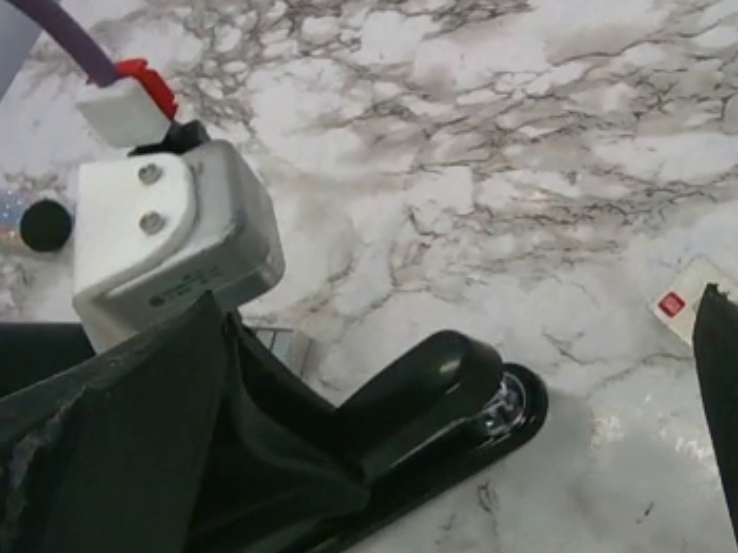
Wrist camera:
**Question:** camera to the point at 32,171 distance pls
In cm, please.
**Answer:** 70.7 cm from the camera.

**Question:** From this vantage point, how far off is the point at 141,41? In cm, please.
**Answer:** 69.3 cm.

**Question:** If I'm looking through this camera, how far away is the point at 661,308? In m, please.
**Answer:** The depth is 0.316 m.

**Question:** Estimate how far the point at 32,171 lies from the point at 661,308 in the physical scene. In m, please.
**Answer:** roughly 0.558 m

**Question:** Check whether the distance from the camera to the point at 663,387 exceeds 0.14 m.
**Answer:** Yes.

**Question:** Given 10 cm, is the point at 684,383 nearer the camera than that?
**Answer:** No.

